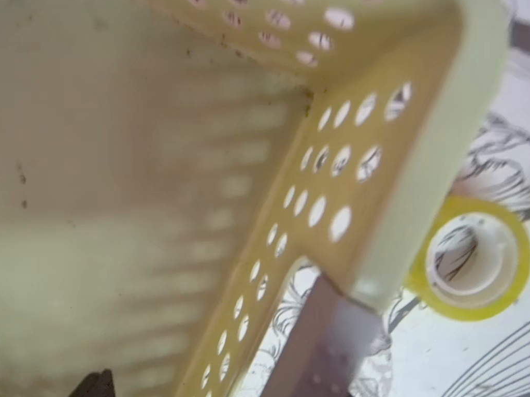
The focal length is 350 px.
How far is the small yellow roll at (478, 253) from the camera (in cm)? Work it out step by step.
Real span ≈ 4.7 cm
Edge pixels: (448, 316), (502, 206)
Apparent span = √((502 - 448)² + (316 - 206)²) = 123 px
Depth = focal length · real span / apparent span = 350 · 4.7 / 123 = 13.4 cm
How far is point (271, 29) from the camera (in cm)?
11.5
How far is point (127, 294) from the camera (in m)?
0.157
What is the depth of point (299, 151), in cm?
14.0
